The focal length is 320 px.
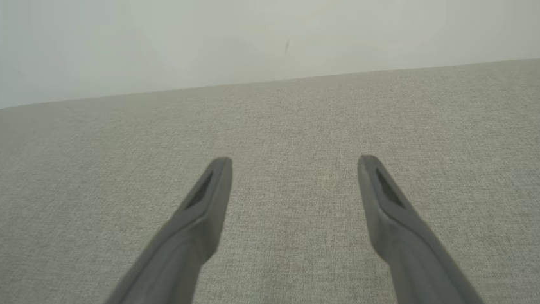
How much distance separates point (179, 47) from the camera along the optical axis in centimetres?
60.0

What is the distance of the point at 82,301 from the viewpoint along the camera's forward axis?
19.3 centimetres

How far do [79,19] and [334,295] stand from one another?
0.67 metres

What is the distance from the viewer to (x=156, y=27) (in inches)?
23.24

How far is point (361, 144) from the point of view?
25.3cm

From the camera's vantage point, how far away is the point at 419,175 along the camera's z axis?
0.694ft

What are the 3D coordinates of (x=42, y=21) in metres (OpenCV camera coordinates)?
(-0.426, -0.246, 0.630)

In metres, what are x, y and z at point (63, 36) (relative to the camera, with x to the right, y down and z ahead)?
(-0.392, -0.221, 0.639)

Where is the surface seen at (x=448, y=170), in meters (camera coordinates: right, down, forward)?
(0.127, 0.013, 0.210)

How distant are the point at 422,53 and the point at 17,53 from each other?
2.596 feet

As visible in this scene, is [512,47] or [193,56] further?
[193,56]

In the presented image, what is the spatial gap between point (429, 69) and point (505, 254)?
27.4 cm

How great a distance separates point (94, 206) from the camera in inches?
10.12

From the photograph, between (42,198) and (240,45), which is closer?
(42,198)

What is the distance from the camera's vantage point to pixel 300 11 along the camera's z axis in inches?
20.46

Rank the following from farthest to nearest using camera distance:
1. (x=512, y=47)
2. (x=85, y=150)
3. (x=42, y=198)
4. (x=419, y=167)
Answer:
(x=512, y=47), (x=85, y=150), (x=42, y=198), (x=419, y=167)

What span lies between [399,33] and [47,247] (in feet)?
1.73

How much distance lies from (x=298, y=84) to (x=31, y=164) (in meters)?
0.30

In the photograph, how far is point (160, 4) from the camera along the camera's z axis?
1.850 ft

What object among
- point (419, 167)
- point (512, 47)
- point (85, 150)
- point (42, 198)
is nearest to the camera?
point (419, 167)

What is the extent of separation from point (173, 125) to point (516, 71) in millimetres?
385

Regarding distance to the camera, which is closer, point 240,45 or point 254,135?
point 254,135

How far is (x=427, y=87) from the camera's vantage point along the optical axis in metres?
0.32
